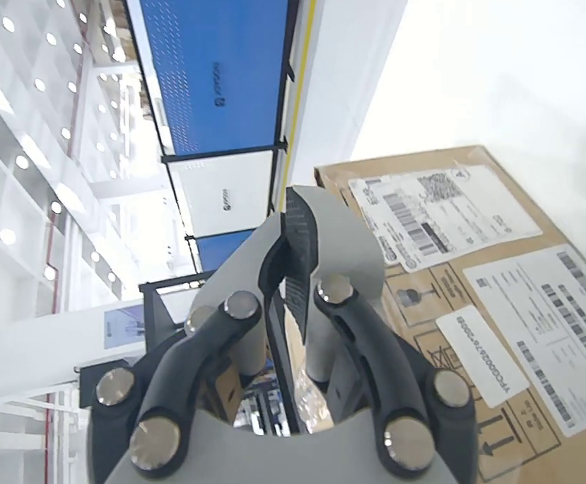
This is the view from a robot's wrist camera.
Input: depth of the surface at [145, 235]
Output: 220.8 in.
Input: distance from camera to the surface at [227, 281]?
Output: 3.7 in.
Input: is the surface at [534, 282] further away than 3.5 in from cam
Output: Yes.
